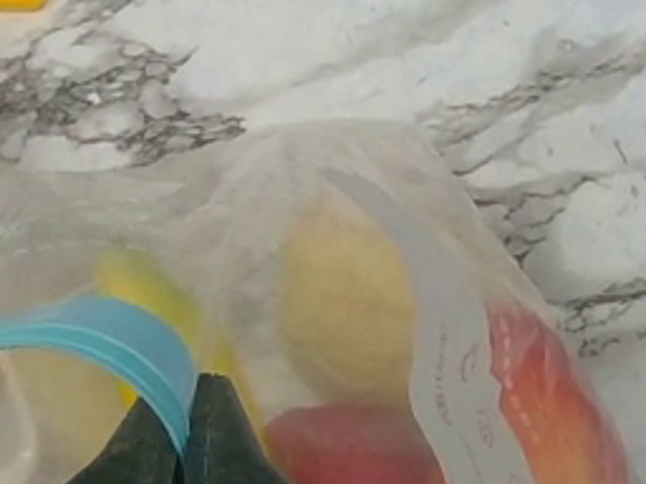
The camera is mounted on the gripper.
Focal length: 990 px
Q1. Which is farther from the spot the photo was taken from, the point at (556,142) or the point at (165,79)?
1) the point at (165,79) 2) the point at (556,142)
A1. 1

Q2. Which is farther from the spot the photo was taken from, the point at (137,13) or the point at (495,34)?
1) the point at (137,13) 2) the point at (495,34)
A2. 1

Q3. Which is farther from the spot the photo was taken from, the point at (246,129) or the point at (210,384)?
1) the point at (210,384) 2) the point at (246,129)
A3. 2

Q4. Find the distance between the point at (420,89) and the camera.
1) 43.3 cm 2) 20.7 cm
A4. 1

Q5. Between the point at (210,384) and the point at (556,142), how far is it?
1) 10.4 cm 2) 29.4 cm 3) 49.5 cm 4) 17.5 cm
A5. 2

